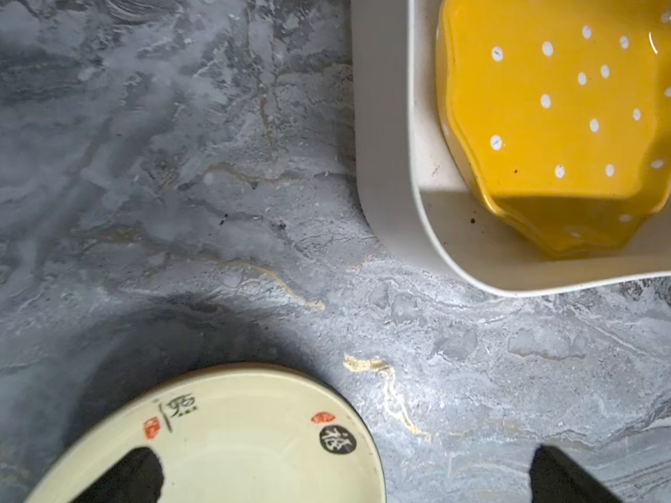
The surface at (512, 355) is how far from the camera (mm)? Around 249 mm.
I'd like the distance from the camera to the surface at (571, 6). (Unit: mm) Around 243 mm.
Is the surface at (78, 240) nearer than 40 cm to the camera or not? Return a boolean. True
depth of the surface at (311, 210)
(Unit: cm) Around 20.6 cm.
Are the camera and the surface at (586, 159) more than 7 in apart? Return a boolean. True
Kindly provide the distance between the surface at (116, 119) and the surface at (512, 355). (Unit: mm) Around 253 mm.
